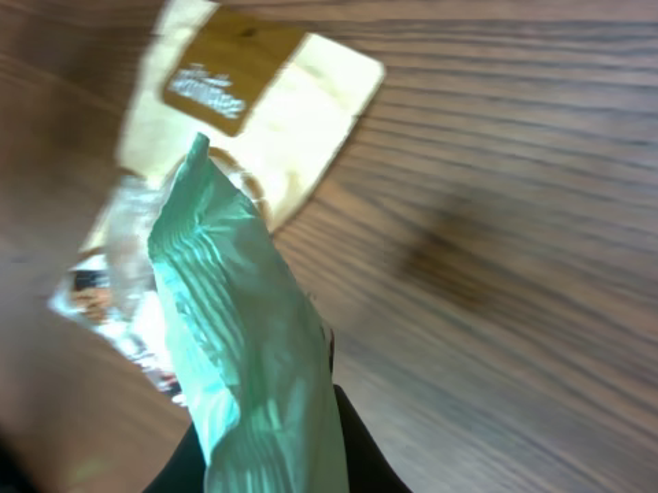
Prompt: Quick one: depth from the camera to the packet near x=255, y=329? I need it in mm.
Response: About 69 mm.

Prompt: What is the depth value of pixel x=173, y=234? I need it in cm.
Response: About 6.9 cm.

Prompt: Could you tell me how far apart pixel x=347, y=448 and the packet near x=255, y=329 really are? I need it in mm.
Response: About 22 mm.

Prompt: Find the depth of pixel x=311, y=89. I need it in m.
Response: About 0.211 m.

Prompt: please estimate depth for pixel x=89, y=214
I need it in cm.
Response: About 32.7 cm.

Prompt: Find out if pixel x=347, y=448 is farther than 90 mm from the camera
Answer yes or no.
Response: No.

